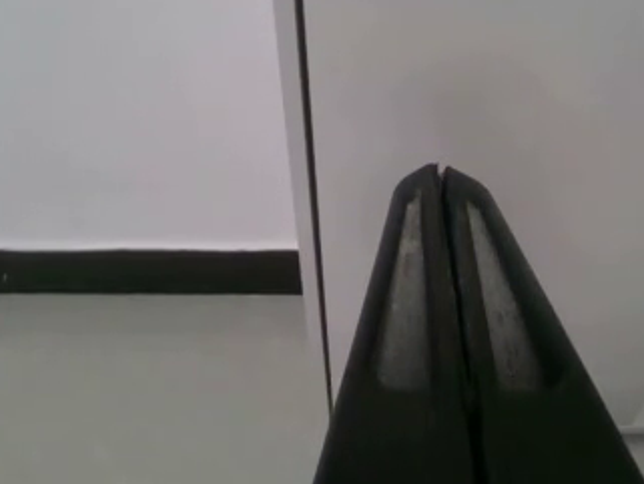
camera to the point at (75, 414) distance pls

767 mm.

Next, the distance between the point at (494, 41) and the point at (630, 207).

142 mm.

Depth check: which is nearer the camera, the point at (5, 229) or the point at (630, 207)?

The point at (630, 207).

